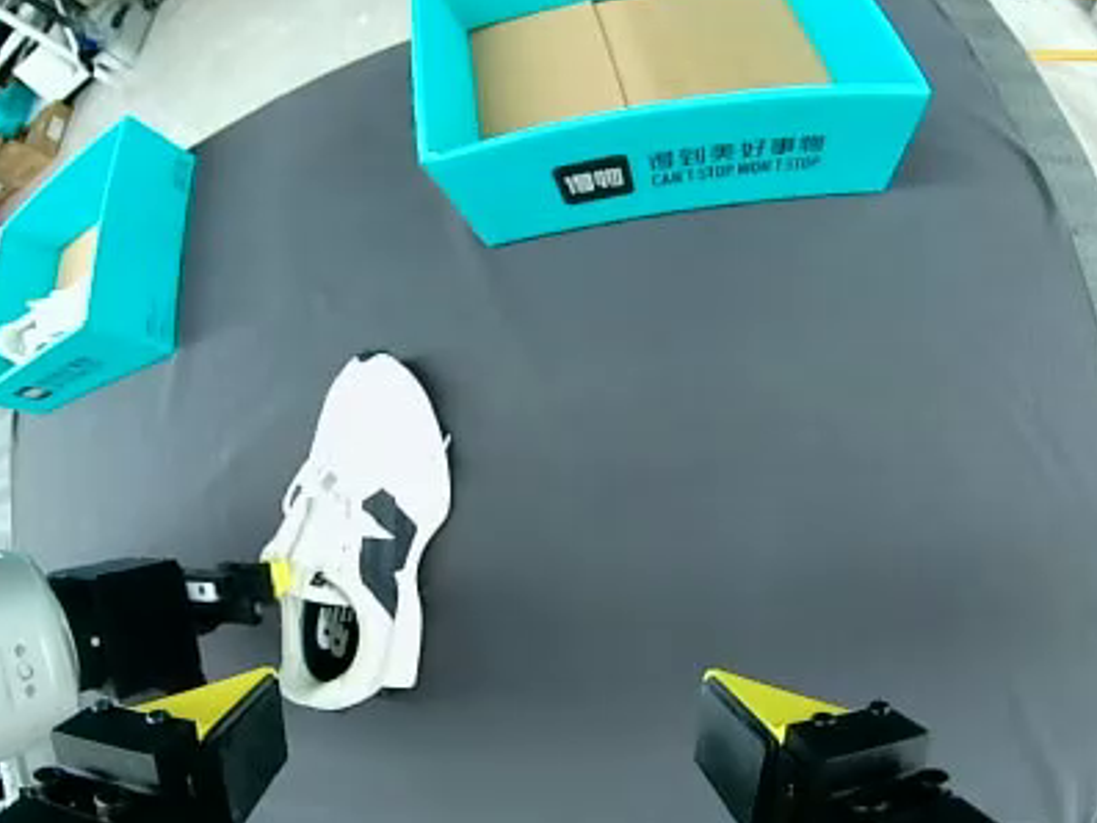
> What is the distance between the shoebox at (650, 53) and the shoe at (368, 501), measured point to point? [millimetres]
Measured in 3D, the distance from the shoebox at (650, 53) to the shoe at (368, 501) is 499 mm.
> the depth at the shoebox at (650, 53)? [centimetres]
In camera coordinates, the shoebox at (650, 53) has a depth of 44.9 cm.
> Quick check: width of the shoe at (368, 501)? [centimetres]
Edge to edge, the shoe at (368, 501) spans 11.7 cm.
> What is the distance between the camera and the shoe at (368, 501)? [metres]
From where the picture was taken, the shoe at (368, 501) is about 0.432 m away.
